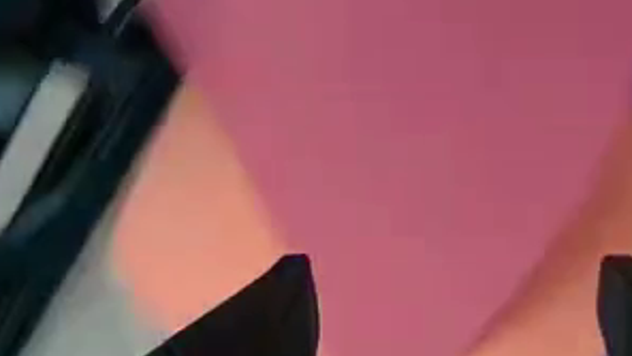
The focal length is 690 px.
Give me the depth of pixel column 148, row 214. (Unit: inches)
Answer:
Close to 18 inches.
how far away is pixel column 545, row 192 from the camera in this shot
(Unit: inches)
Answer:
Looks like 10 inches.
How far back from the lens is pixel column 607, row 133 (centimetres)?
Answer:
The camera is 23 centimetres from pixel column 607, row 133.
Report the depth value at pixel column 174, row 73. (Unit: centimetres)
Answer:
The camera is 46 centimetres from pixel column 174, row 73.
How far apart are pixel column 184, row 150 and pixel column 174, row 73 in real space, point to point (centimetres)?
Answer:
Around 6 centimetres.
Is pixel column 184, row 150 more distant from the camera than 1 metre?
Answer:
no
